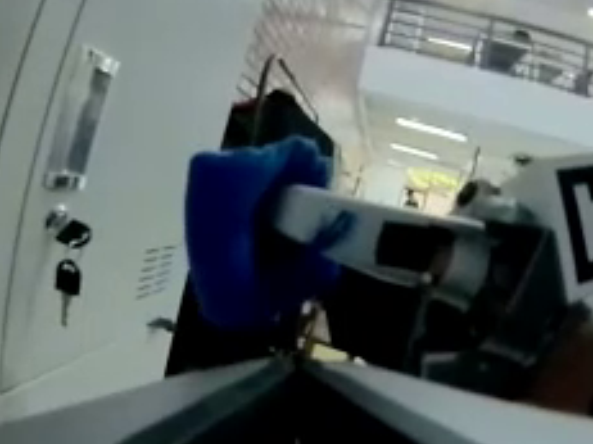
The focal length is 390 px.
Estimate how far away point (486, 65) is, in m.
4.414
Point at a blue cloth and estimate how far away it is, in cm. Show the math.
Location: (252, 275)
Edges: (252, 149), (270, 328)
Apparent size = √((270 - 252)² + (328 - 149)²) = 180 px
Actual size ≈ 8.1 cm
Depth = focal length · actual size / apparent size = 390 · 8.1 / 180 = 17.6 cm
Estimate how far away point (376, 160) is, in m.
4.924
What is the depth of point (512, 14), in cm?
453.0
